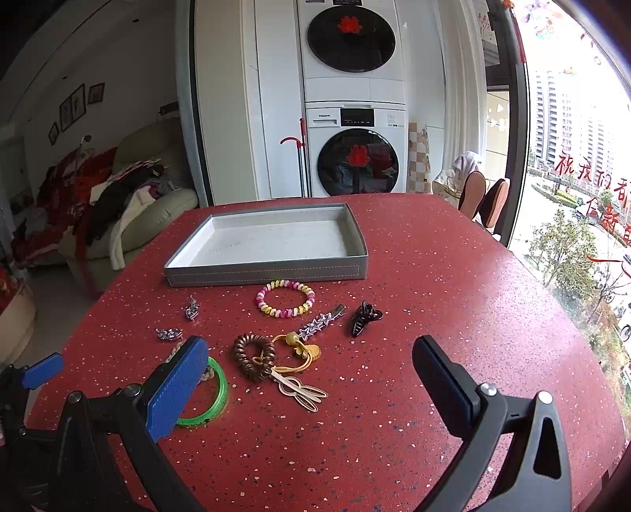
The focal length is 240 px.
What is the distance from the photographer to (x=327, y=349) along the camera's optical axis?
22.7cm

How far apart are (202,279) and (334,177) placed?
48.50 inches

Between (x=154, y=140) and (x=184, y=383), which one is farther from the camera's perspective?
(x=154, y=140)

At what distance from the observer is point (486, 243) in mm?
377

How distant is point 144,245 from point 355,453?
1205 mm

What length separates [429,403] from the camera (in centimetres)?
16.5

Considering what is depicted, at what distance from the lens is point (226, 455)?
13.9cm

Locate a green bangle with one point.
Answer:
[213, 398]

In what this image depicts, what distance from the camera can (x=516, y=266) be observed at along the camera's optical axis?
0.306 meters

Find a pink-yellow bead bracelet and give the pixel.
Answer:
(285, 298)

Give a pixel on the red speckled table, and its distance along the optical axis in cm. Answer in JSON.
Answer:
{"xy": [434, 284], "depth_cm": 29.7}

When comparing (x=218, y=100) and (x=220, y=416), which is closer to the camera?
(x=220, y=416)

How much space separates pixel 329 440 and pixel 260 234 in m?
0.365

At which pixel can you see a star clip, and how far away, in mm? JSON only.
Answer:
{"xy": [320, 322], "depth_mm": 248}

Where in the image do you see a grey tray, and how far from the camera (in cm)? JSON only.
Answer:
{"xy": [264, 273], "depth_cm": 30.9}

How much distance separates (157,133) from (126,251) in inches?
36.88

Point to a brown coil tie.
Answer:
[253, 357]

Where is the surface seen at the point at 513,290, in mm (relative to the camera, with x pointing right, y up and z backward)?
(300, -32, -262)

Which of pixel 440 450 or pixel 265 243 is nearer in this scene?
pixel 440 450

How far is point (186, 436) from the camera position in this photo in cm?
14.9

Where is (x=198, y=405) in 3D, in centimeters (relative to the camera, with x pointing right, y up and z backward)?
(-9.9, -12.2, -17.6)

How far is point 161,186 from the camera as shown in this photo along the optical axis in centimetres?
109.1

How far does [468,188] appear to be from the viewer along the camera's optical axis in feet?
2.696
